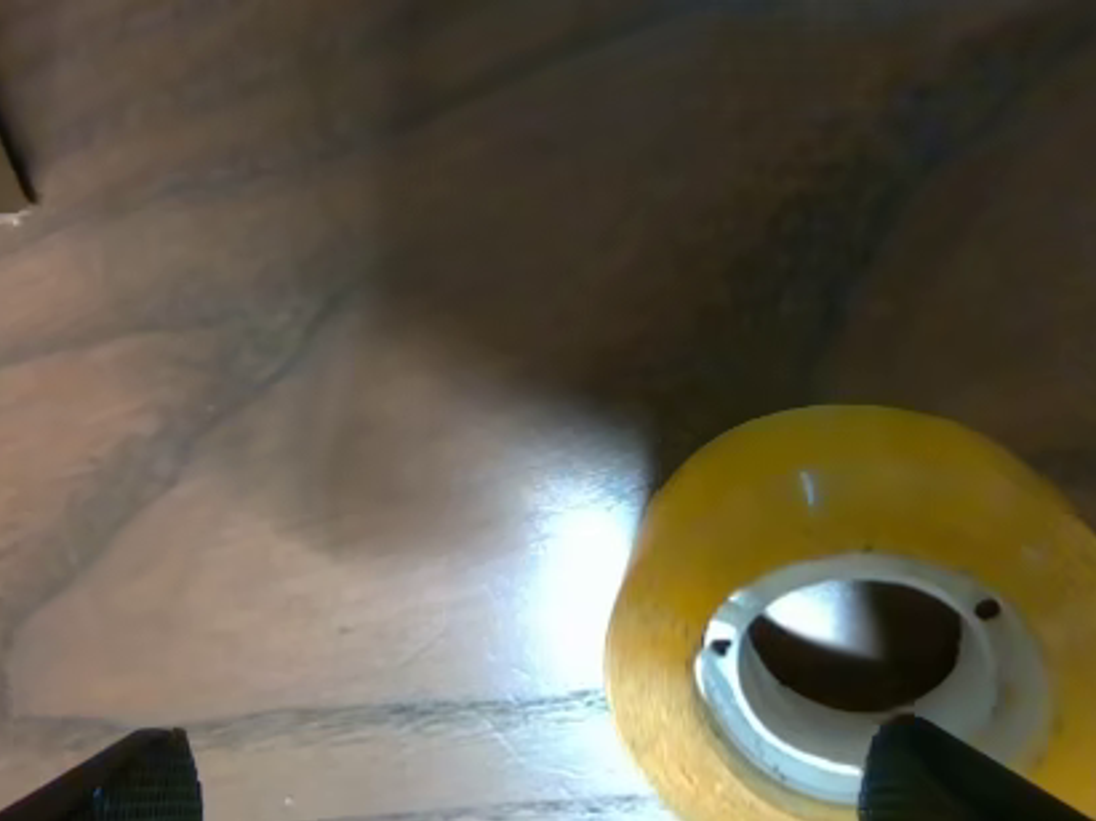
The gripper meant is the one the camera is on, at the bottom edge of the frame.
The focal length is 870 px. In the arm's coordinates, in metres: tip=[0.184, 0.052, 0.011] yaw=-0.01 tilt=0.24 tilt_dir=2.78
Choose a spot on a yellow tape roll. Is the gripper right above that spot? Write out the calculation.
Yellow tape roll: at (830, 481)
Spot straight below the gripper: (567, 661)
Error right in the picture ≈ 0.029 m
Error up in the picture ≈ 0.035 m
Picture right, in the arm's axes = (cos(yaw), sin(yaw)) = (cos(-0.01), sin(-0.01)) = (1.000, -0.010)
Picture up, in the arm's axes = (-sin(yaw), cos(yaw)) = (0.010, 1.000)
Move = error right × picture right + error up × picture up = 0.029 × (1.000, -0.010) + 0.035 × (0.010, 1.000) = (0.029, 0.035) m
Goal = tip + move = (0.184, 0.052) + (0.029, 0.035) = (0.213, 0.087) m
Distance to move = √(0.029² + 0.035²) = 0.045 m
Lined up (within 0.02 m)? 0.045 ≥ 0.02, so no
